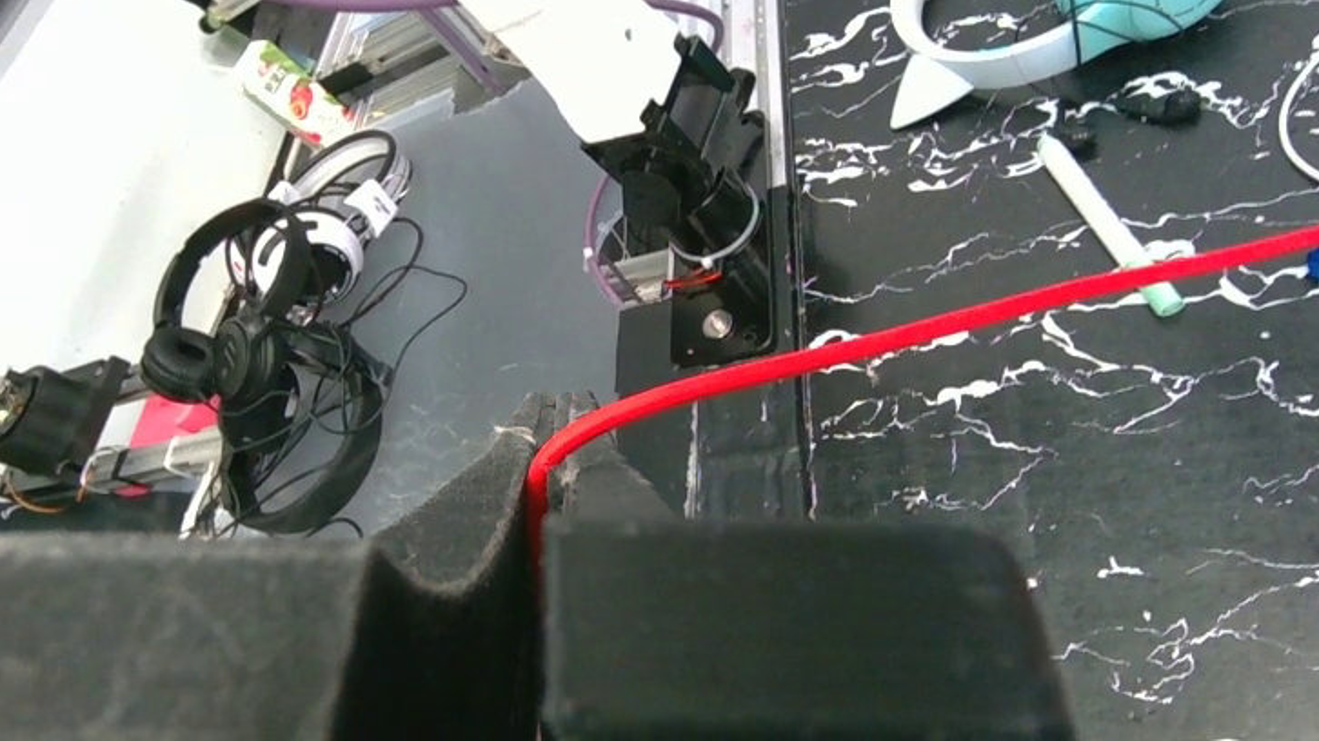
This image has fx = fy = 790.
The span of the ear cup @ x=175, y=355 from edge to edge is six centimetres.
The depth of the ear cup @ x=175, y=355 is sixty-five centimetres.
